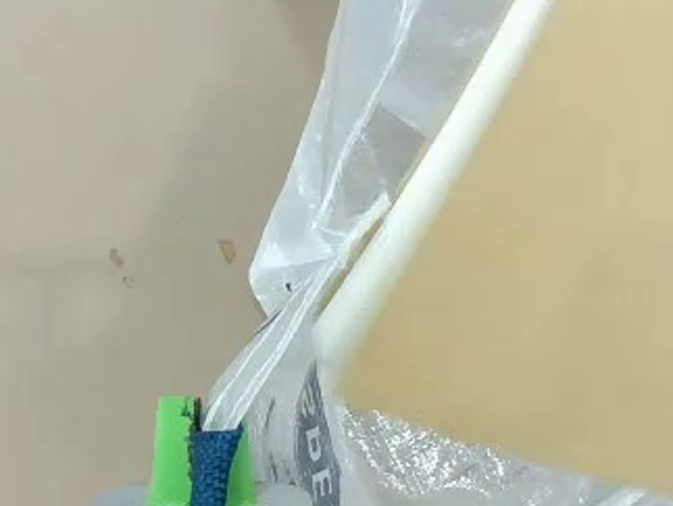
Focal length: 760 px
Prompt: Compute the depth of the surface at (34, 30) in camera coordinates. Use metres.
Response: 0.379

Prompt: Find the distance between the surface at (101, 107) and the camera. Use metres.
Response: 0.383

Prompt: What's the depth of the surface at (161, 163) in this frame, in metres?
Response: 0.386

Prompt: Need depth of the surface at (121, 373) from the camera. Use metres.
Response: 0.377

